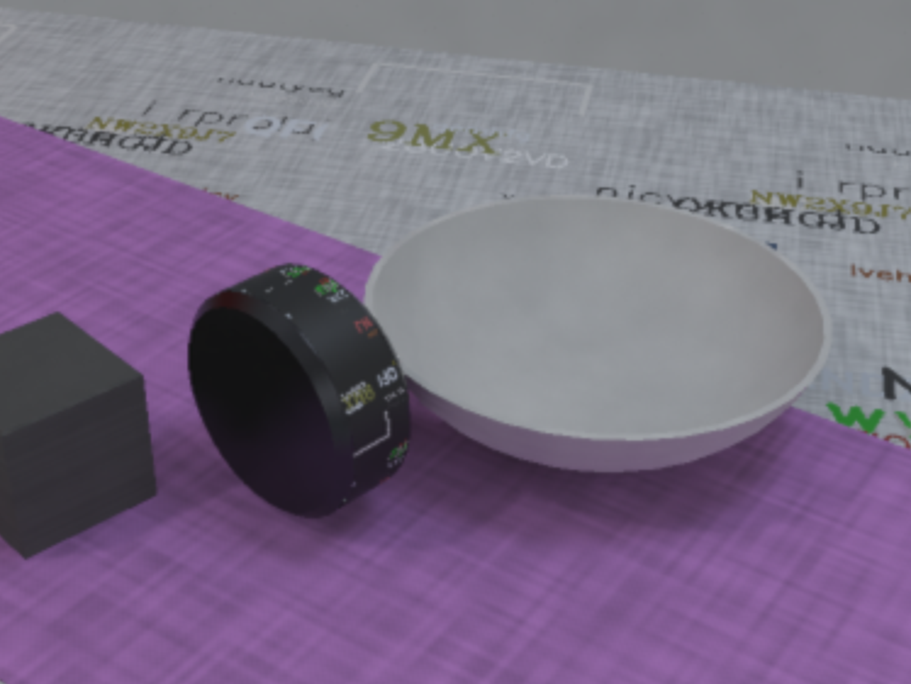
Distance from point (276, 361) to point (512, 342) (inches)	6.2
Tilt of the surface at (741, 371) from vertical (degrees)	53
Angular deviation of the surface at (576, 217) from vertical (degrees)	25
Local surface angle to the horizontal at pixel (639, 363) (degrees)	1
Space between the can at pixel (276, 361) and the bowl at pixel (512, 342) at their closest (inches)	0.5
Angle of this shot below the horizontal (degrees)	33
